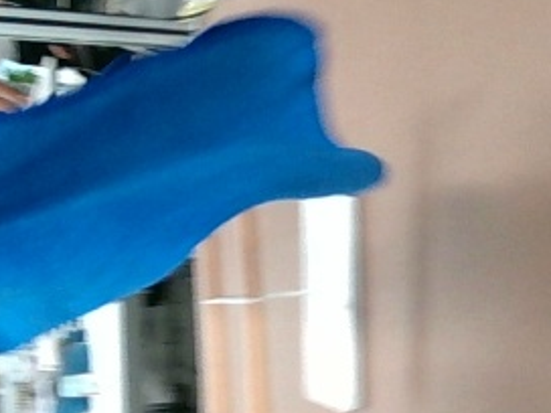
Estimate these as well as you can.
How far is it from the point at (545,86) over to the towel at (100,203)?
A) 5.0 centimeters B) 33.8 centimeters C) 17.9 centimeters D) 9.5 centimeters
B)
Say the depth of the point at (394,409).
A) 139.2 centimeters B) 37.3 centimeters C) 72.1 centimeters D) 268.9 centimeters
C)
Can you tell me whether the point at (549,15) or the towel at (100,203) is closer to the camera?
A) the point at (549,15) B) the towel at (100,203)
B)
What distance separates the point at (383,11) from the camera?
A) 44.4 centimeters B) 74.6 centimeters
B)
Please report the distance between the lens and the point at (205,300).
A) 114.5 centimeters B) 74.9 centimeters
A)
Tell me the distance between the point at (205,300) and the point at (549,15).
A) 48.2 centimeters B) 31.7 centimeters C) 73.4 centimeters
C)
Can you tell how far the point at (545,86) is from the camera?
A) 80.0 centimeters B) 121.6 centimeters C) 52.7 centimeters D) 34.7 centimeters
C)
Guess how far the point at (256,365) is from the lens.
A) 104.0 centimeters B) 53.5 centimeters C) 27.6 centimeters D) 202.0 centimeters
A)
